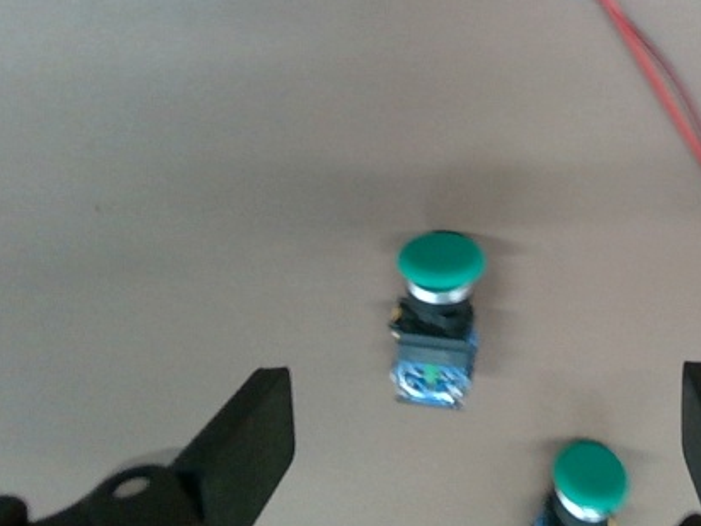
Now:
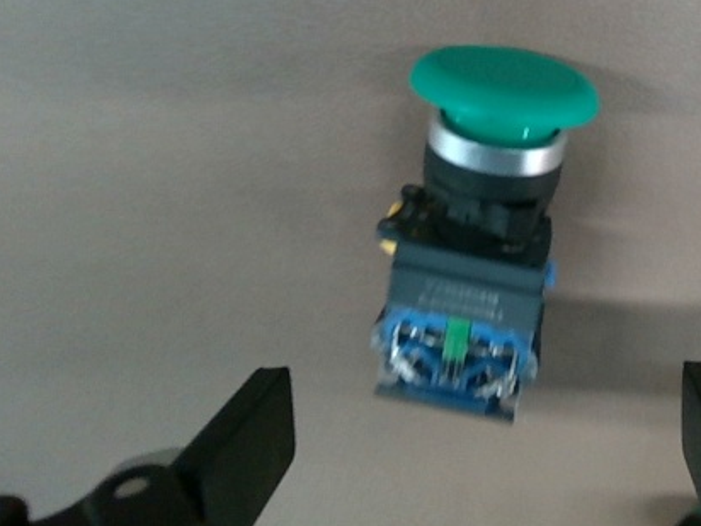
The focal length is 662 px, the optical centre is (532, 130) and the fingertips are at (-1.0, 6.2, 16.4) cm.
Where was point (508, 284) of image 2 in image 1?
[451, 347]
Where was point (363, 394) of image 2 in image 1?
[389, 400]
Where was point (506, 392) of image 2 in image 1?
[459, 396]
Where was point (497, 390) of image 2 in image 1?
[454, 395]
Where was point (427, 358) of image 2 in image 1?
[419, 383]
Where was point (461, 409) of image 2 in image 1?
[438, 406]
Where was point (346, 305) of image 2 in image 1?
[376, 358]
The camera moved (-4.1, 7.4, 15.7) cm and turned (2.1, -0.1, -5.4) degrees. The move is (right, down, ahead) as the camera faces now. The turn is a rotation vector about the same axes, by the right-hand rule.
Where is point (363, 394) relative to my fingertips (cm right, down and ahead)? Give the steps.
Match in image 1: (389, 400)
Lens distortion: small, but the shift is too small to rely on once the turn is undone
Depth ≈ 18.3 cm
Right of the camera = (x - centre x) * depth / focal length = (363 - 532) * 18.3 / 662 = -4.7 cm
Down from the camera = (y - centre y) * depth / focal length = (394 - 130) * 18.3 / 662 = 7.3 cm
Offset = (right, down, depth) - fingertips = (-4.7, 7.3, 18.3) - (-1.0, 6.2, 16.4) = (-3.7, 1.1, 1.9) cm
Is that point where the fingertips would close? no
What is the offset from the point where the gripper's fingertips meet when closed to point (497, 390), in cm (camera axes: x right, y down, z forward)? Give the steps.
Match in image 1: (454, 395)
Lens distortion: small
With the camera's turn undone = (454, 395) rotated by (-2.1, 0.1, 5.4) degrees = (428, 415)
Parallax in x = 428 - 497 = -69 px
Pixels from centre = 428 - 532 = -104 px
Depth = (focal length * move right - pixels from centre * move ahead) / parallax = (662 * (-4.1) - (-104) * 15.7) / (-69) = (-2714.2 - (-1632.8)) / (-69) = -1081.4 / (-69) = 15.7 cm
Right of the camera = (x - centre x) * depth / focal length = (497 - 532) * 15.7 / 662 = -0.8 cm
Down from the camera = (y - centre y) * depth / focal length = (390 - 130) * 15.7 / 662 = 6.2 cm
Offset = (right, down, depth) - fingertips = (-0.8, 6.2, 15.7) - (-1.0, 6.2, 16.4) = (0.2, 0.0, -0.7) cm
Is that point where the fingertips would close? yes
